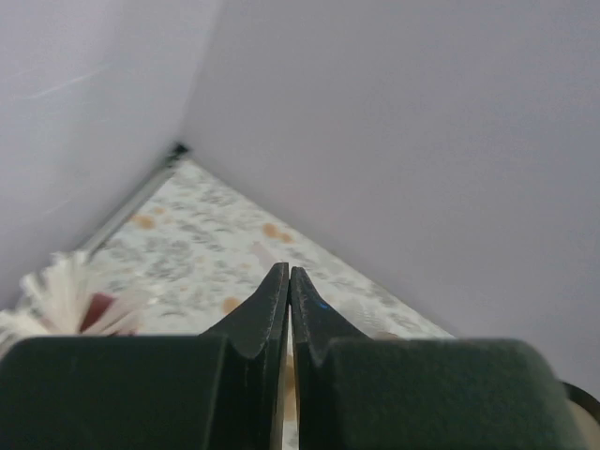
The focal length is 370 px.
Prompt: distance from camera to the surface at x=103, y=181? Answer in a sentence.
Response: It's 568 mm away.

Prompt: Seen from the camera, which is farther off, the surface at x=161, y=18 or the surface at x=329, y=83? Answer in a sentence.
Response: That's the surface at x=329, y=83.

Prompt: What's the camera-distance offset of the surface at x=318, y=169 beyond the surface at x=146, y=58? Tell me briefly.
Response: 275 mm, approximately.

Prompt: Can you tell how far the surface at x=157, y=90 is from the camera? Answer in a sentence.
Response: It's roughly 561 mm from the lens.

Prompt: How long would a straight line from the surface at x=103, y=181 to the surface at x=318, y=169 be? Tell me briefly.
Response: Straight line: 392 mm.

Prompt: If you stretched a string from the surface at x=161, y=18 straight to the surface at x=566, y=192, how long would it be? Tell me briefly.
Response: Around 666 mm, point to point.

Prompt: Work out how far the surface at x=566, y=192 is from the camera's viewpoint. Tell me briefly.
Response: Close to 604 mm.

